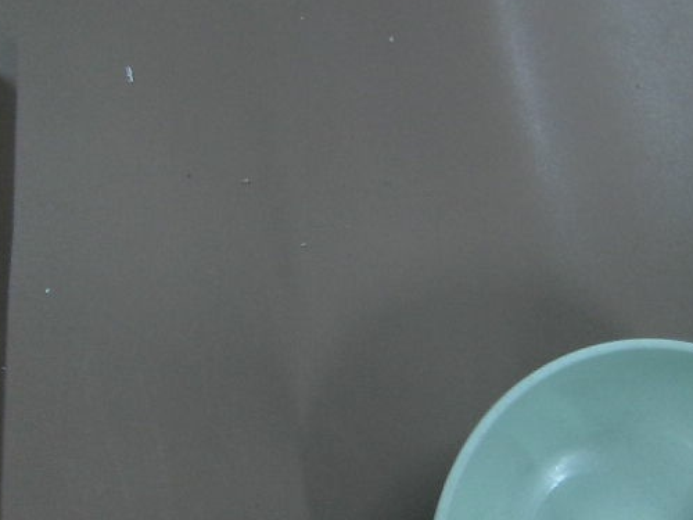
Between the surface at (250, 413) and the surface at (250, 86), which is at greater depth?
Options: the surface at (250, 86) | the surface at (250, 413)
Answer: the surface at (250, 86)
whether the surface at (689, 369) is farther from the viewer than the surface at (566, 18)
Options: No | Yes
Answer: No
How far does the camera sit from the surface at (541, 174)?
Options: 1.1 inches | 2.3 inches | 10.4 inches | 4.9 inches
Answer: 10.4 inches
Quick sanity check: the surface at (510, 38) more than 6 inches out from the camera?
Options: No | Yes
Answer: Yes
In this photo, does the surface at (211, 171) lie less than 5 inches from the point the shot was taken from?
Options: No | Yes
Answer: No
